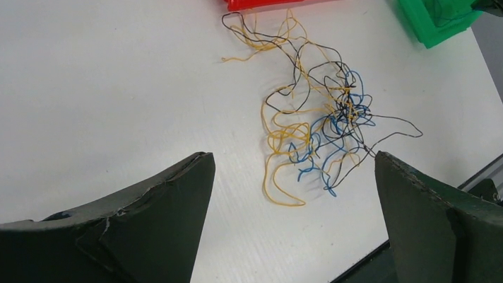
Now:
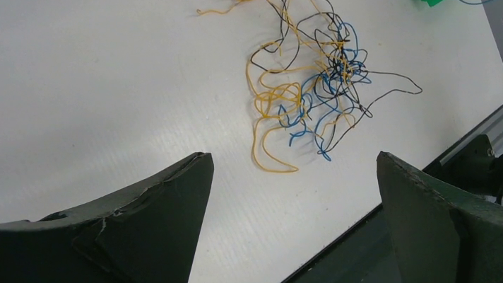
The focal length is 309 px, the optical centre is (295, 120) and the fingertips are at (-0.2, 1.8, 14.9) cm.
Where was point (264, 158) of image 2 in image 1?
[274, 191]
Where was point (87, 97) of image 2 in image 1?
[121, 129]
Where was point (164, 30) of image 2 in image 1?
[192, 73]
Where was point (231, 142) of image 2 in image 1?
[244, 175]
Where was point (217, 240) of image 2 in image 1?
[226, 268]
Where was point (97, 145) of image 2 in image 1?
[127, 171]
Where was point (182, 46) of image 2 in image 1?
[206, 88]
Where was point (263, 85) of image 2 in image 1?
[276, 124]
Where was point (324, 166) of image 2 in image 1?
[330, 202]
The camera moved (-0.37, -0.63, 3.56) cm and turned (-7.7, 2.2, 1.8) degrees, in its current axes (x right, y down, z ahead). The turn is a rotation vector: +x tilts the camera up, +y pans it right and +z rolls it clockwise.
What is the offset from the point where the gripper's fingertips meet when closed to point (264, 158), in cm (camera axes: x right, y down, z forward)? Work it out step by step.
In image 1: (274, 191)
Lens distortion: small
With the camera's turn undone = (274, 191) rotated by (7.7, -2.2, -1.8) degrees = (264, 149)
Parallax in y = 149 - 158 = -9 px, too small to triangulate
Depth by eye ≈ 36.8 cm
Right of the camera = (x - centre x) * depth / focal length = (264 - 295) * 36.8 / 309 = -3.7 cm
Down from the camera = (y - centre y) * depth / focal length = (158 - 120) * 36.8 / 309 = 4.5 cm
Offset = (right, down, depth) - fingertips = (-3.7, 4.5, 36.8) - (-0.2, 1.8, 14.9) = (-3.5, 2.7, 21.9) cm
Between the fingers? no
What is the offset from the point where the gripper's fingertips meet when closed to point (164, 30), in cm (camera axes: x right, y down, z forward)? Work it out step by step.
In image 1: (192, 73)
Lens distortion: small
With the camera's turn undone = (192, 73) rotated by (7.7, -2.2, -1.8) degrees = (173, 32)
Parallax in x = 173 - 164 = 9 px, too small to triangulate
Depth by eye ≈ 33.0 cm
Right of the camera = (x - centre x) * depth / focal length = (164 - 295) * 33.0 / 309 = -14.0 cm
Down from the camera = (y - centre y) * depth / focal length = (30 - 120) * 33.0 / 309 = -9.6 cm
Offset = (right, down, depth) - fingertips = (-14.0, -9.6, 33.0) - (-0.2, 1.8, 14.9) = (-13.8, -11.4, 18.1) cm
Between the fingers? no
